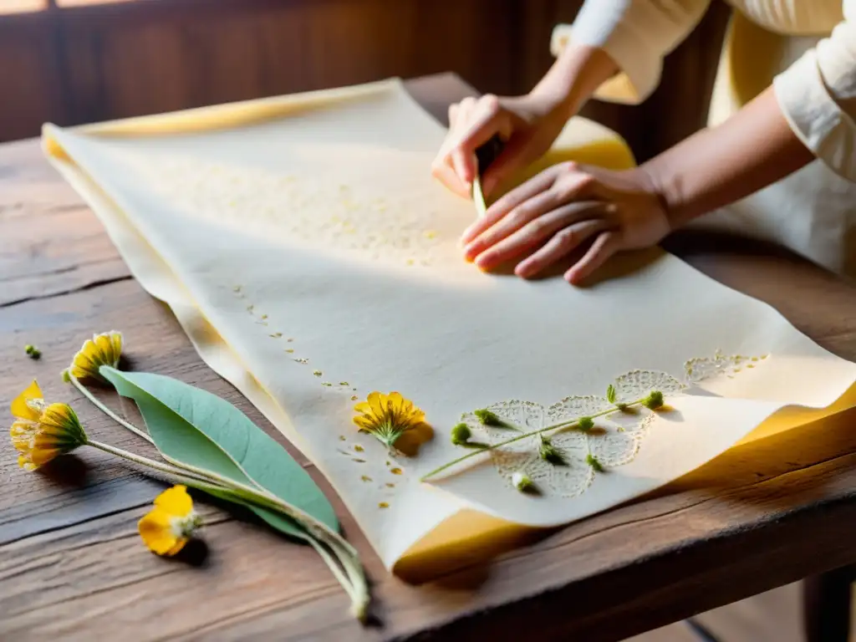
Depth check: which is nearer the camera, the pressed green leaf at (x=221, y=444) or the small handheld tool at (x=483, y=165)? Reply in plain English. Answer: The pressed green leaf.
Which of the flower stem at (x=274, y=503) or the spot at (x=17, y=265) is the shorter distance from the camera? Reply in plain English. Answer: The closer one is the flower stem at (x=274, y=503).
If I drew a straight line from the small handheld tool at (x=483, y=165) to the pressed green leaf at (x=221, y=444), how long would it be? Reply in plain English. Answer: About 443 mm apart.
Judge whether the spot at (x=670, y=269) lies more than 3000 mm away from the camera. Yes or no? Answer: No.
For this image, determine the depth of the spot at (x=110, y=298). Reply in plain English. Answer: Close to 1165 mm.
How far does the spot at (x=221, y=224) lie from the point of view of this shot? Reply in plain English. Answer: Around 1236 mm.
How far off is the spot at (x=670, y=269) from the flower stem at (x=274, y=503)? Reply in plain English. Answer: Looks like 428 mm.
